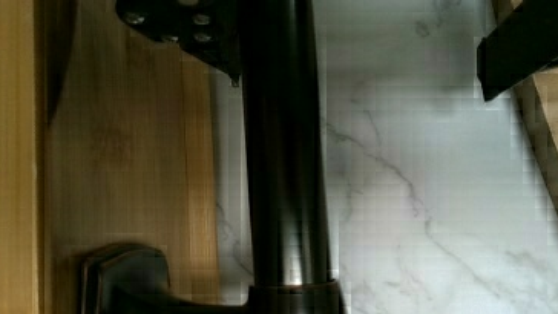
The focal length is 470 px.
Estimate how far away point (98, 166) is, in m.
0.124
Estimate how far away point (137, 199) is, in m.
0.145
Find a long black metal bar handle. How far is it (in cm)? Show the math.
Location: (276, 20)
Edges: (247, 144), (319, 140)
Apparent size = √((319 - 247)² + (144 - 140)²) = 72 px
Actual size ≈ 1.9 cm
Distance from the camera = focal length × actual size / apparent size = 470 × 1.9 / 72 = 12.4 cm
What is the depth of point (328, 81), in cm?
21.4
